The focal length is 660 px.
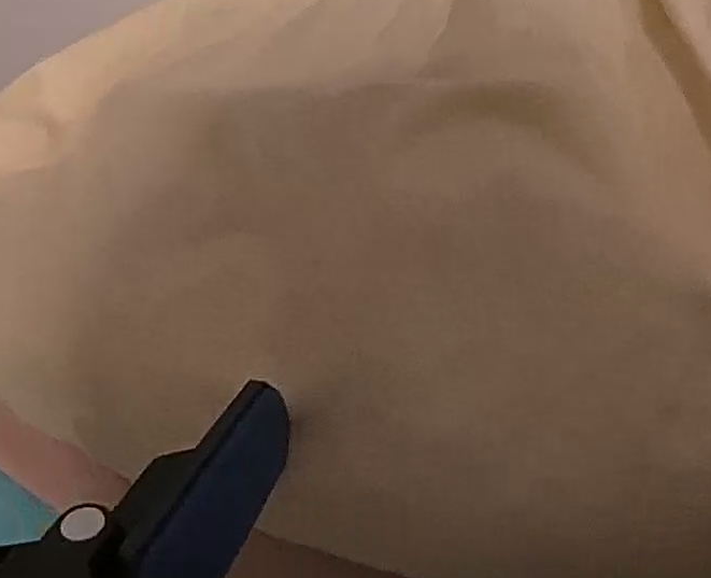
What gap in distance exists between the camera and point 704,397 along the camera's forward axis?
108 mm

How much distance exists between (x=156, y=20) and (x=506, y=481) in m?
0.242

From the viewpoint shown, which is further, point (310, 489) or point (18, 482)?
point (18, 482)

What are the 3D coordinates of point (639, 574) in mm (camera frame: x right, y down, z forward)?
(49, 55, 107)

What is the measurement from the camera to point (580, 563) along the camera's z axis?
11.0 centimetres

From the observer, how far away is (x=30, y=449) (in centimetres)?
19.8

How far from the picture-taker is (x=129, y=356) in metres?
0.161

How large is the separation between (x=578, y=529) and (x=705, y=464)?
0.026 meters

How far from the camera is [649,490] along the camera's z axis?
0.347 feet

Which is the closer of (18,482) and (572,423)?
(572,423)

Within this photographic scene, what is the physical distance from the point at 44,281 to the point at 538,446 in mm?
148

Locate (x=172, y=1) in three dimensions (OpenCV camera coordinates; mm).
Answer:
(-90, -124, 275)

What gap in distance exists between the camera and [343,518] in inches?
5.04

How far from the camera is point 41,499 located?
0.644 ft

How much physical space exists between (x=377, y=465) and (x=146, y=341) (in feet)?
0.225

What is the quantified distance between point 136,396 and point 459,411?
0.082m

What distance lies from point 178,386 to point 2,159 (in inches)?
5.71

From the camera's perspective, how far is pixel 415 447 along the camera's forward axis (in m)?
0.124

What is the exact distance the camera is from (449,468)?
12.0 centimetres

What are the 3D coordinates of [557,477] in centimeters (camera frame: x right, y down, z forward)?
(3.5, 3.5, 11.2)
